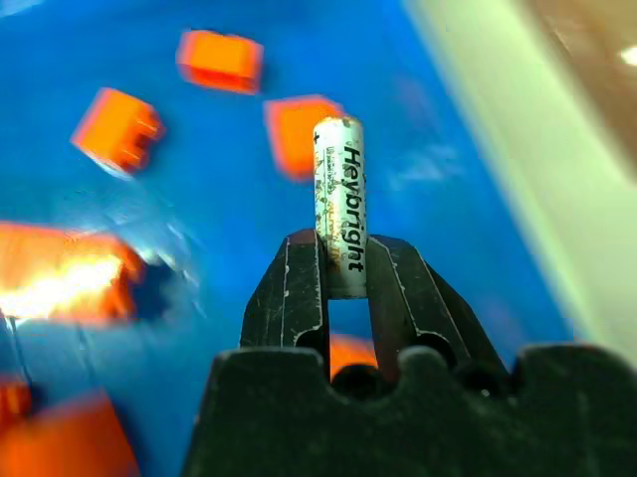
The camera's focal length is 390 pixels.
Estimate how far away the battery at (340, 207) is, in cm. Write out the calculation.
Real span ≈ 4.9 cm
Edges: (338, 117), (343, 298)
Span in the image = √((343 − 338)² + (298 − 117)²) = 181 px
Depth = focal length × real span ÷ span in the image = 390 × 4.9 ÷ 181 = 10.6 cm
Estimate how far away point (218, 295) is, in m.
0.163
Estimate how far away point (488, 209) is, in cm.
18.3
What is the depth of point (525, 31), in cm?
21.6
